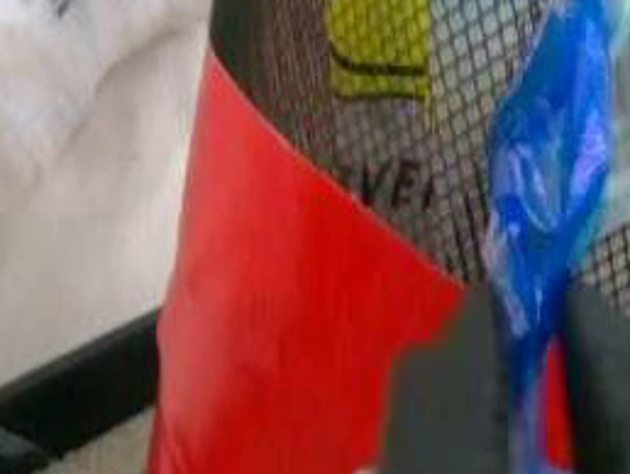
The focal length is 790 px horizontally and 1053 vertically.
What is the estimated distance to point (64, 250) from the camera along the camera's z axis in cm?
48.2

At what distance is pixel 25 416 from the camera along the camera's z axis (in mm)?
508

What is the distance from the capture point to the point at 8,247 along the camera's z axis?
46.5cm

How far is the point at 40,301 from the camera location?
0.483 m

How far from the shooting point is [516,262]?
0.412 ft
